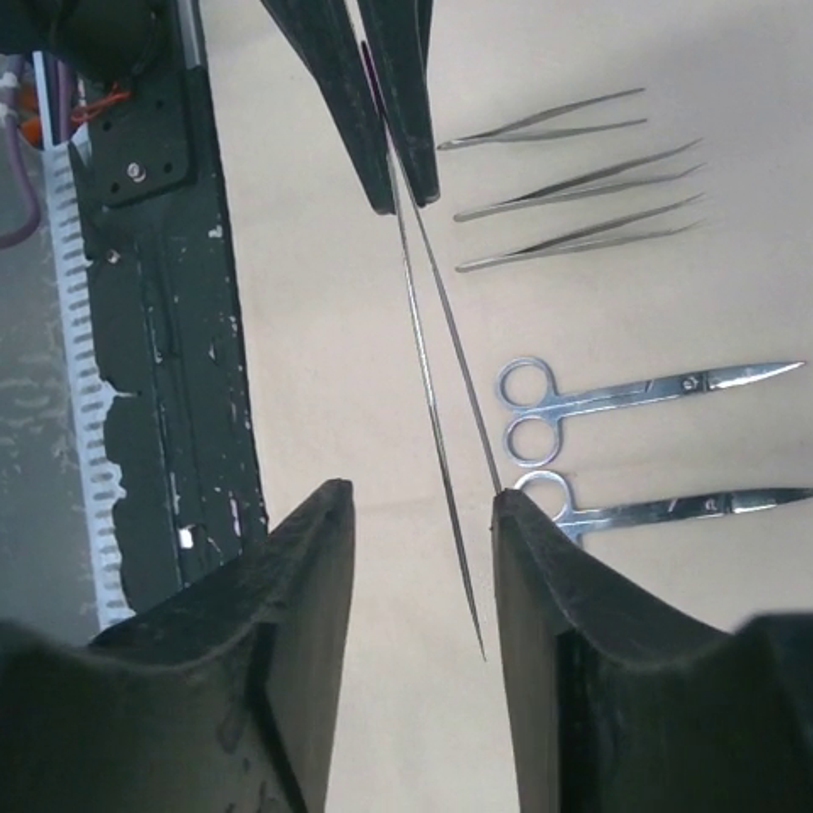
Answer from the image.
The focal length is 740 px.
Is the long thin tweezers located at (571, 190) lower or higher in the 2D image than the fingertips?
Higher

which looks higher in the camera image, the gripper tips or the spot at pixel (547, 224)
The spot at pixel (547, 224)

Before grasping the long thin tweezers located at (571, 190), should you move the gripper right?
Yes

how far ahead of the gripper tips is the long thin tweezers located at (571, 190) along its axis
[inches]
8.8 inches

